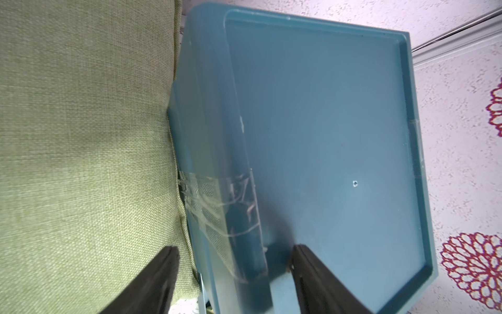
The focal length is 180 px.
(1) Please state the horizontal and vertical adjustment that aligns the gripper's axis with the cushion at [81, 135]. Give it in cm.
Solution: The gripper should go 12.1 cm to the left and 4.0 cm up.
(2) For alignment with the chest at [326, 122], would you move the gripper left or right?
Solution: My answer: right.
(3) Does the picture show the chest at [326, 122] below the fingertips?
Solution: No.
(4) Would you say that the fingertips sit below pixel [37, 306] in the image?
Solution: No.
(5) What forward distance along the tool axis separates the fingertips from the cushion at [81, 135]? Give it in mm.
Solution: Around 64 mm forward.
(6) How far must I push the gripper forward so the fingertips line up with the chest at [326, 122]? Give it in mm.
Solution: Close to 40 mm.
